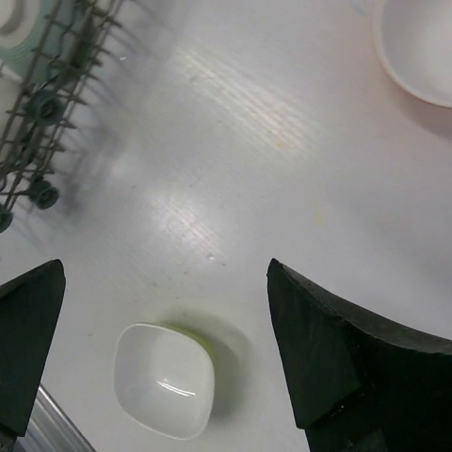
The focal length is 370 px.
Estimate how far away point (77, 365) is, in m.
0.441
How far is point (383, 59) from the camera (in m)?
0.253
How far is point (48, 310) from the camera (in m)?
0.132
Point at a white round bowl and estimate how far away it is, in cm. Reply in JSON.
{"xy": [164, 369], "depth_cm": 38.5}
